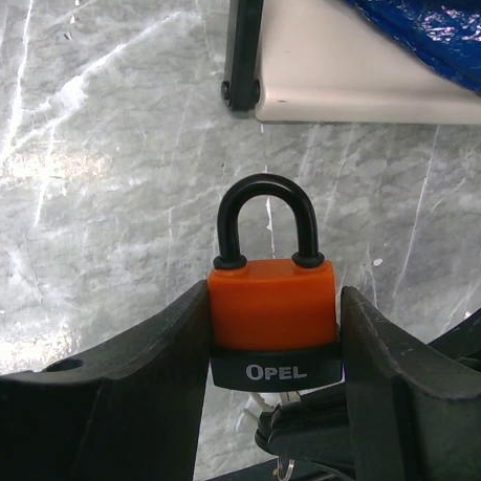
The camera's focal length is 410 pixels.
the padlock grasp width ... 4cm.
